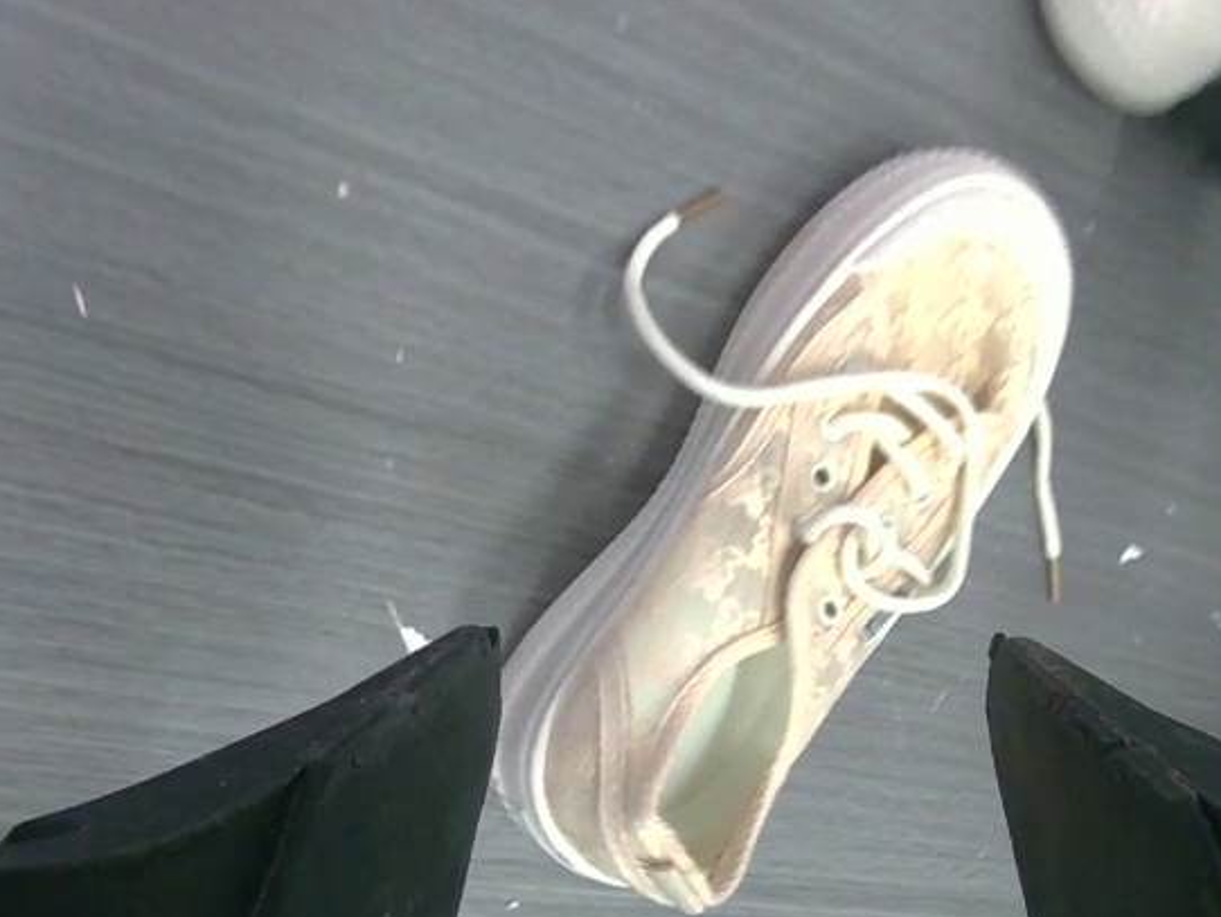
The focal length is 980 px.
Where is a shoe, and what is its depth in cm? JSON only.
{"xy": [681, 668], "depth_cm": 25.1}
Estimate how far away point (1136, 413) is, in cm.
39.0
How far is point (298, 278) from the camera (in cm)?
25.8
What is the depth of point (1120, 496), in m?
0.393
